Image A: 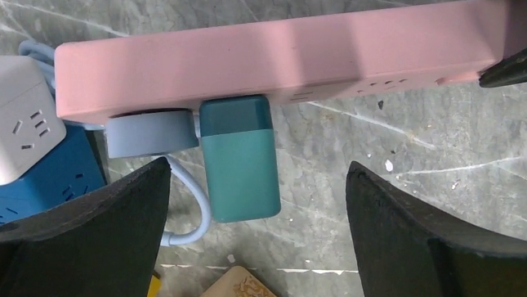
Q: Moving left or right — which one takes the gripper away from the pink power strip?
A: Left
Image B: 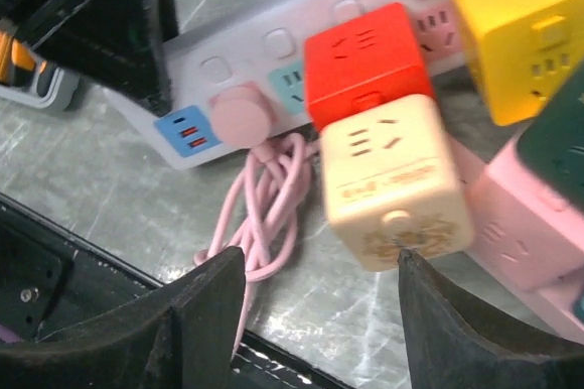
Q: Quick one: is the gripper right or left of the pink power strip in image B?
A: Left
